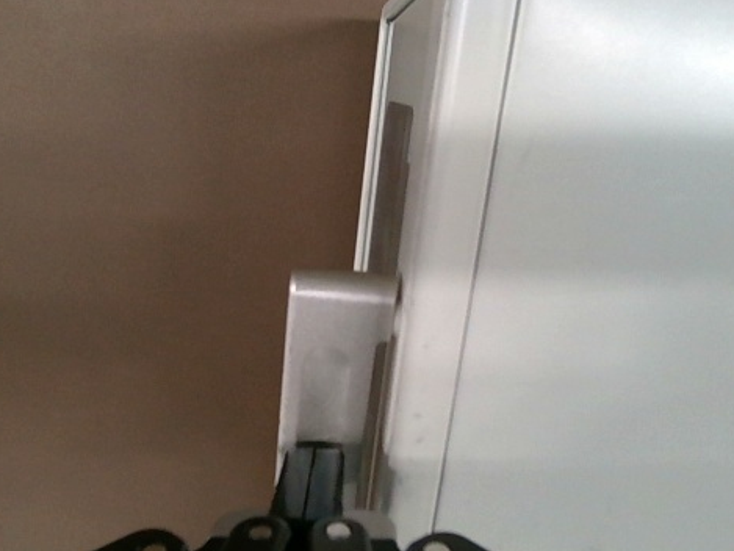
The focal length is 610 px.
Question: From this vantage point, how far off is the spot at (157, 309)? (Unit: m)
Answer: 0.342

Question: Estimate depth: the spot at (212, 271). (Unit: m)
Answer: 0.338

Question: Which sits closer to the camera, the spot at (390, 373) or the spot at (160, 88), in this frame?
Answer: spot at (390, 373)

